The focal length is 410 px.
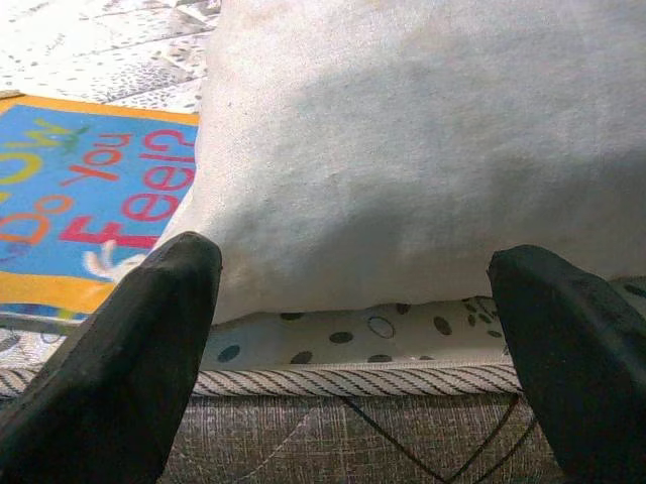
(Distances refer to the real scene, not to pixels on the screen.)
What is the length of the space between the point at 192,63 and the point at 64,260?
235 mm

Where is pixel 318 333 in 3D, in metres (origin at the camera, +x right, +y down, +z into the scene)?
(-0.001, 0.034, 0.151)

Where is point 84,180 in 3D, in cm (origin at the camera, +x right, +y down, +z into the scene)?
(-12.4, -3.0, 21.5)

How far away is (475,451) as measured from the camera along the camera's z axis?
0.136m

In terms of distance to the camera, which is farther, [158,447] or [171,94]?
[171,94]

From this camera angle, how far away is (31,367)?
0.139 metres

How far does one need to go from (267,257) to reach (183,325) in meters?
0.041

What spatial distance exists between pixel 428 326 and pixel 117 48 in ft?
1.200

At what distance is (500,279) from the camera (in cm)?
9.7

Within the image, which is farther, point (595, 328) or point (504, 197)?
point (504, 197)

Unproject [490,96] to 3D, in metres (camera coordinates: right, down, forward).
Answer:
(0.041, -0.035, 0.101)

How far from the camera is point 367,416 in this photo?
135 millimetres

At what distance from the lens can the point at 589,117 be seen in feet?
0.325

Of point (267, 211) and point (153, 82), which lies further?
point (153, 82)

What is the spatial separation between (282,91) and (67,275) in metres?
0.120

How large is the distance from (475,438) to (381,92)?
112 mm

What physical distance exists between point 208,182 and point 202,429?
7.9 cm

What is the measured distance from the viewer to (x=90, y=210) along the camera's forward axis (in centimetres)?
19.7

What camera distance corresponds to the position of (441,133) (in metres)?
0.102

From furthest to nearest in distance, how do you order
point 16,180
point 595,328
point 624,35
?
1. point 16,180
2. point 624,35
3. point 595,328

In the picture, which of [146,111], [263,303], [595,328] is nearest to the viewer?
[595,328]

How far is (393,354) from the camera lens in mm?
146

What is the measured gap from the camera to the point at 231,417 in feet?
0.440
